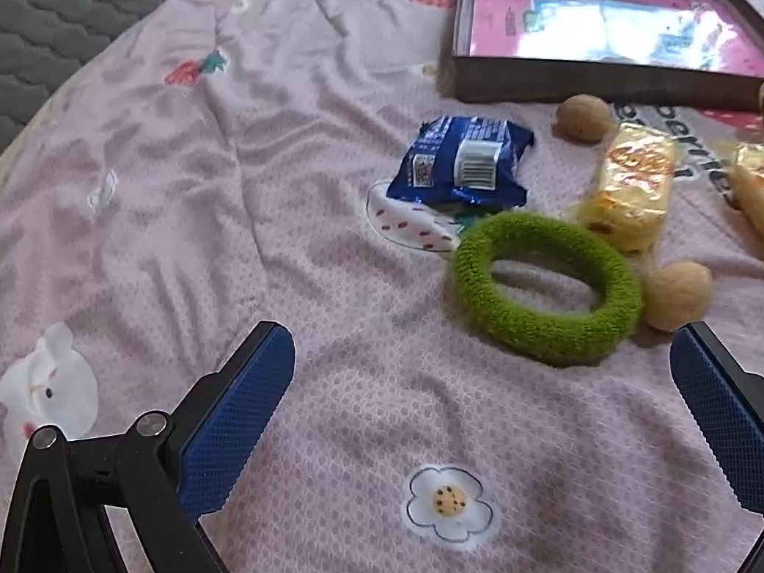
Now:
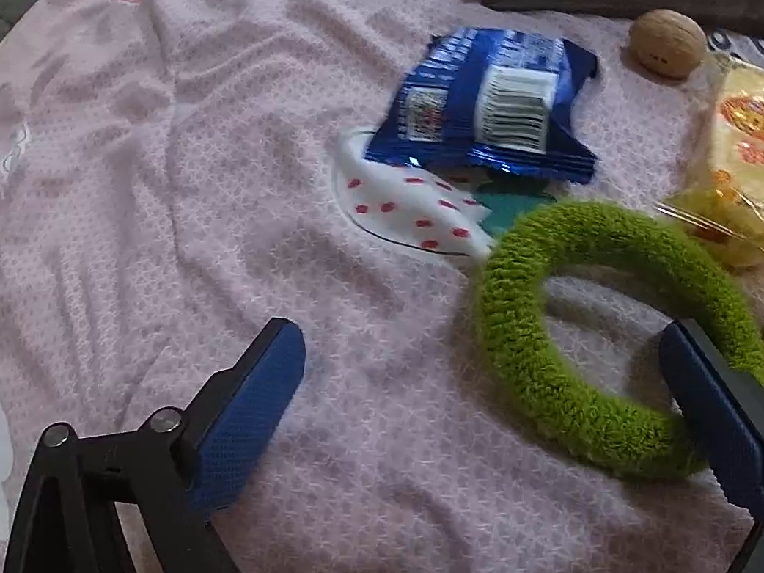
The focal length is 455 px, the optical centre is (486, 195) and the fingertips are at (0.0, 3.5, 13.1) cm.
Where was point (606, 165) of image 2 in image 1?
[536, 196]
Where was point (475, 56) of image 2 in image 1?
[452, 134]
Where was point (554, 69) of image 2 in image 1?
[500, 140]
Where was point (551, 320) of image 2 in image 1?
[502, 285]
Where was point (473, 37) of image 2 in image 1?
[450, 122]
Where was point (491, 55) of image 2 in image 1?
[462, 133]
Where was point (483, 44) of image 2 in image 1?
[457, 126]
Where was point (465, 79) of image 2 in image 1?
[446, 148]
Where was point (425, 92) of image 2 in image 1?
[422, 157]
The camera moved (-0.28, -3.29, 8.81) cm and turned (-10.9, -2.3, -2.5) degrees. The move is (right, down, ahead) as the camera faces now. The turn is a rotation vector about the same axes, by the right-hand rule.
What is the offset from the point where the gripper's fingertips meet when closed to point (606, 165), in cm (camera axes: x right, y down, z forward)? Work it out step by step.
Same point in image 1: (536, 196)
Lens distortion: small
Without the rotation = (536, 196) rotated by (10.9, 2.3, 2.5) degrees = (557, 111)
Shift in y = 111 - 165 = -54 px
Pixels from centre = 111 - 195 = -84 px
Depth = (focal length × move down - pixels from centre × move ahead) / shift = (455 × (-3.29) - (-84) × 8.81) / (-54) = (-1496.95 - (-740.04)) / (-54) = -756.91 / (-54) = 14.0 cm
Right of the camera = (x - centre x) × depth / focal length = (606 - 486) × 14.0 / 455 = 3.7 cm
Down from the camera = (y - centre y) × depth / focal length = (165 - 195) × 14.0 / 455 = -0.9 cm
Offset = (right, down, depth) - fingertips = (3.7, -0.9, 14.0) - (0.0, 3.5, 13.1) = (3.7, -4.4, 0.9) cm
Between the fingers? no
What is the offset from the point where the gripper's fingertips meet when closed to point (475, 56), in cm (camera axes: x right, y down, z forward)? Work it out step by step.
Same point in image 1: (452, 134)
Lens distortion: too large to triangulate
Estimated depth ≈ 15.0 cm
Right of the camera = (x - centre x) × depth / focal length = (475 - 486) × 15.0 / 455 = -0.4 cm
Down from the camera = (y - centre y) × depth / focal length = (56 - 195) × 15.0 / 455 = -4.6 cm
Offset = (right, down, depth) - fingertips = (-0.4, -4.6, 15.0) - (0.0, 3.5, 13.1) = (-0.4, -8.1, 1.9) cm
Between the fingers? no
